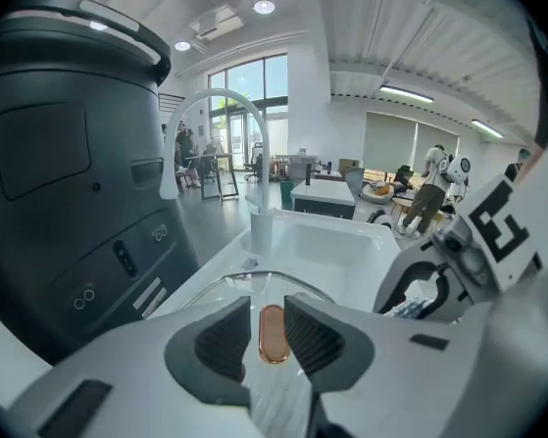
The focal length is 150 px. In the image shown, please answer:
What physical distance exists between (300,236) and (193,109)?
715.2 centimetres

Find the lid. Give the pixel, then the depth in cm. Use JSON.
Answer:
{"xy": [229, 286], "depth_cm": 26.9}

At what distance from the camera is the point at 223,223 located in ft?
6.431

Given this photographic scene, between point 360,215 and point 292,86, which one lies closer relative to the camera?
point 360,215

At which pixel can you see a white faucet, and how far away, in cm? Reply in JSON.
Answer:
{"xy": [220, 93], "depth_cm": 19.2}

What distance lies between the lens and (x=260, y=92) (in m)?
4.154

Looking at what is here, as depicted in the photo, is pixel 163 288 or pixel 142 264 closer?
pixel 142 264

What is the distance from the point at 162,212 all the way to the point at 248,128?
5.598 metres

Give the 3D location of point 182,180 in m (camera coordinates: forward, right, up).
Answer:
(3.418, -2.408, 1.029)

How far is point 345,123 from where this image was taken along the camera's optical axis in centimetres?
375.2

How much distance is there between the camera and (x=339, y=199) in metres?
0.886

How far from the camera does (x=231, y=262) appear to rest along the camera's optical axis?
1.072 ft

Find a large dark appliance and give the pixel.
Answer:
[48, 167]

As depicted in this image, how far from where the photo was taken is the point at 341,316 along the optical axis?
0.062 m

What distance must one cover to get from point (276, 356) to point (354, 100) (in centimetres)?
550.6

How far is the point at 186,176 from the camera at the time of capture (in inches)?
135.71

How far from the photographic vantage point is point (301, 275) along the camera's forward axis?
50.0 cm

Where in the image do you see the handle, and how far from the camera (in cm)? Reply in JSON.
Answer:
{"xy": [274, 335], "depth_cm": 14.1}

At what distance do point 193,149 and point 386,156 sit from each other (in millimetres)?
5718

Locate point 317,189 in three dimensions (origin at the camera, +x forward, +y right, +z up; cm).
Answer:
(110.9, 33.6, 22.9)

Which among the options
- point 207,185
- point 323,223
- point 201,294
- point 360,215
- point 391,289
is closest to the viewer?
point 391,289
